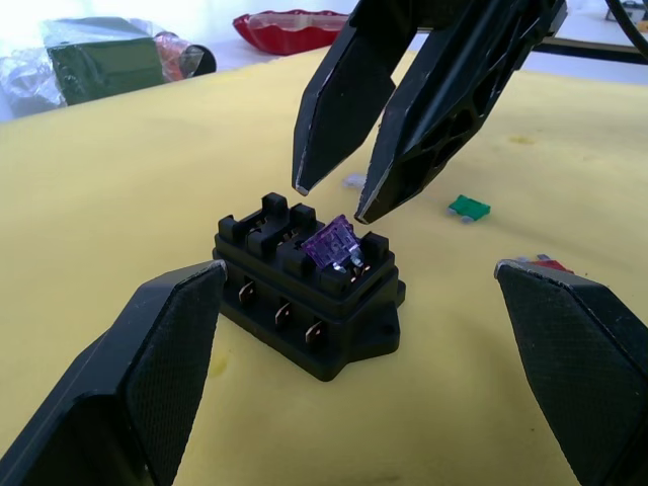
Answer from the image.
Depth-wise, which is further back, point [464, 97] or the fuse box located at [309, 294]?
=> the fuse box located at [309, 294]
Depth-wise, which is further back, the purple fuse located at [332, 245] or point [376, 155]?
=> the purple fuse located at [332, 245]
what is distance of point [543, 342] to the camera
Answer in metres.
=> about 0.083 metres
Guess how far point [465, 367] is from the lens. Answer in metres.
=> about 0.131 metres
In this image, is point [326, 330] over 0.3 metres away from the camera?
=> no
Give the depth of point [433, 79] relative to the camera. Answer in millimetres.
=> about 99 millimetres
